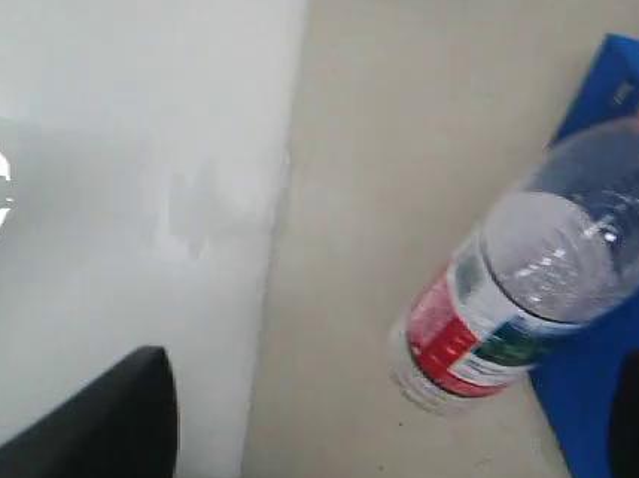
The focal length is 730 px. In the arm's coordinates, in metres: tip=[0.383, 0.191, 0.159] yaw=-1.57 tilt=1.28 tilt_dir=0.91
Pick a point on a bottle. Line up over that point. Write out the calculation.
Bottle: pixel (554, 265)
Spot straight below the gripper: right of the picture
Offset right in the picture: about -0.116 m
Offset up in the picture: about 0.052 m
Picture right, in the arm's axes = (cos(yaw), sin(yaw)) = (cos(-1.57), sin(-1.57)) = (0.001, -1.000)
Picture up, in the arm's axes = (-sin(yaw), cos(yaw)) = (1.000, 0.001)
Move = offset right * picture right + offset up * picture up = -0.116 * (0.001, -1.000) + 0.052 * (1.000, 0.001) = (0.052, 0.116) m
New position = tip + move = (0.383, 0.191) + (0.052, 0.116) = (0.435, 0.307) m
Distance to move = sqrt(0.052^2 + 0.116^2) = 0.127 m
Lined up to begin with (within 0.02 m)? 0.127 >= 0.02, so no
